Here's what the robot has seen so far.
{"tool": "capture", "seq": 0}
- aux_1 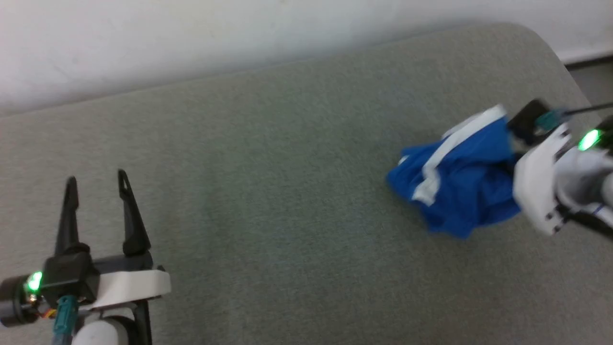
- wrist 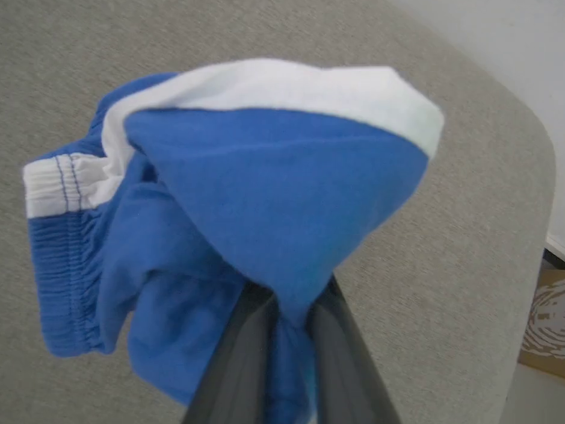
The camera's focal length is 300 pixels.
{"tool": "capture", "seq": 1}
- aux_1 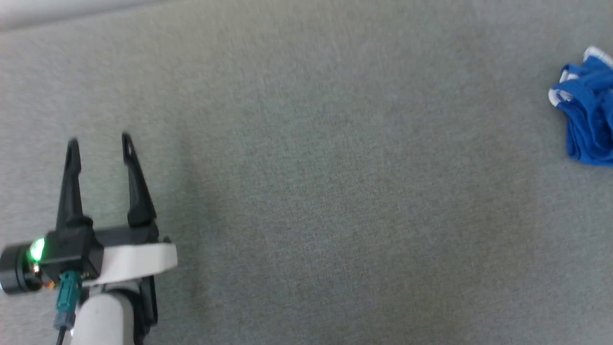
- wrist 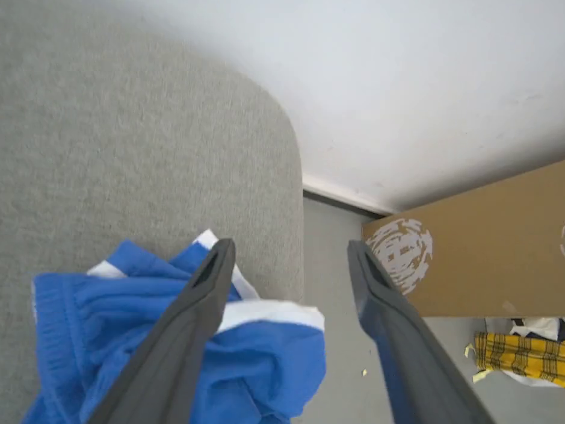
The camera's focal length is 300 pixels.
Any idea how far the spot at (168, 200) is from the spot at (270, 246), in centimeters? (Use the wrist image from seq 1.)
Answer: 9.5
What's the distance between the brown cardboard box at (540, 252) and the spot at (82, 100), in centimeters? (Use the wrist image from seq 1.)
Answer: 66.0
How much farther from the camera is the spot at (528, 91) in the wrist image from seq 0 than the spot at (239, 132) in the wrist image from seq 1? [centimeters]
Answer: 6.7
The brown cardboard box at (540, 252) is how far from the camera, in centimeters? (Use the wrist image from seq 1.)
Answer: 48.4
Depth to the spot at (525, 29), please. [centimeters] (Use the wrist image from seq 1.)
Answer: 31.2
